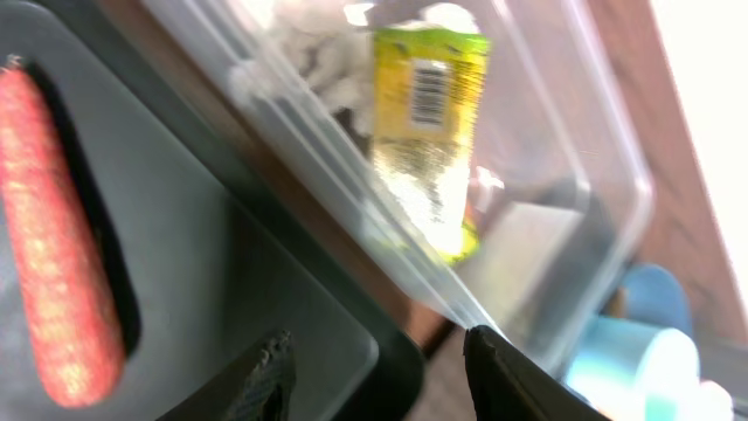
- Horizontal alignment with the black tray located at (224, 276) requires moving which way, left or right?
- left
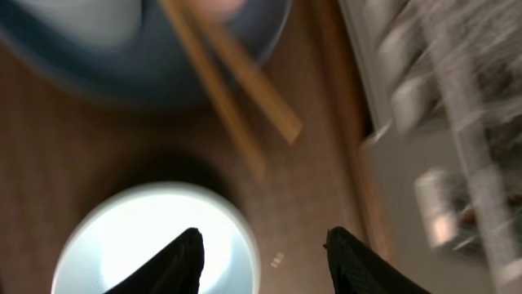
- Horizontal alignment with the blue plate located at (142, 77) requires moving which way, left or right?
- left
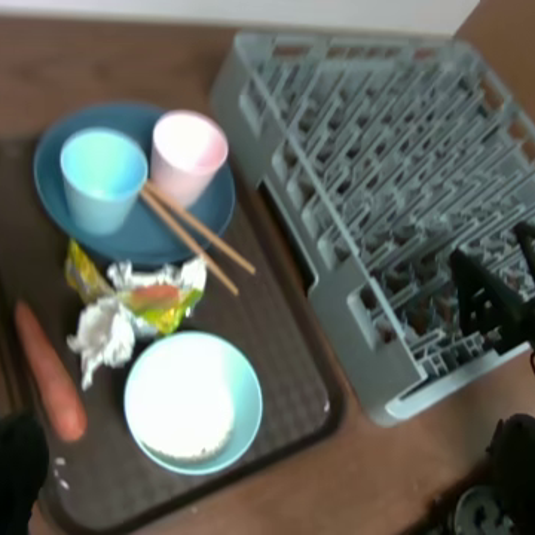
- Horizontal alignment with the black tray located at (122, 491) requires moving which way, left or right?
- left
